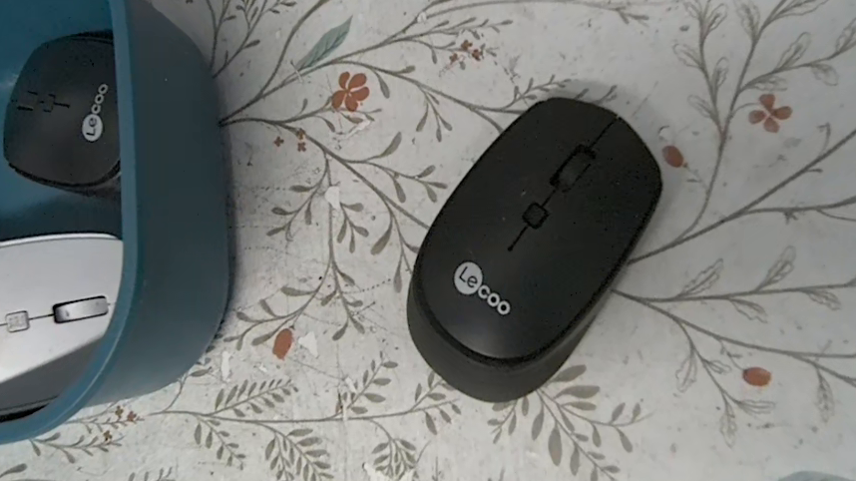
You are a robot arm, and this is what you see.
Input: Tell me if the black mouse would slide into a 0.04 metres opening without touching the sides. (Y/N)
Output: N
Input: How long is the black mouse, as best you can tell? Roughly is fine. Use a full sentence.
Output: The maximum extent of the black mouse is roughly 0.10 metres.
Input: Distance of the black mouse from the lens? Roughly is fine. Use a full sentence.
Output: From where the picture was taken, the black mouse is about 0.21 metres away.
